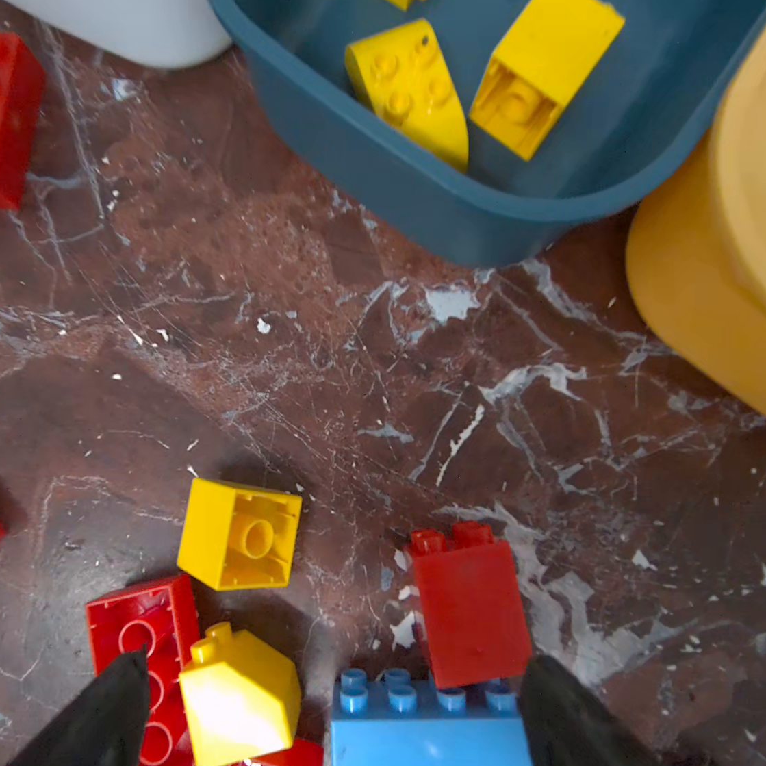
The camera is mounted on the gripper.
- lateral correction for the yellow sloped brick near (x=240, y=698): Left.
- the yellow sloped brick near (x=240, y=698) depth from viewpoint: 0.15 m.
- lateral correction for the long blue brick near (x=428, y=738): Right 0.03 m.
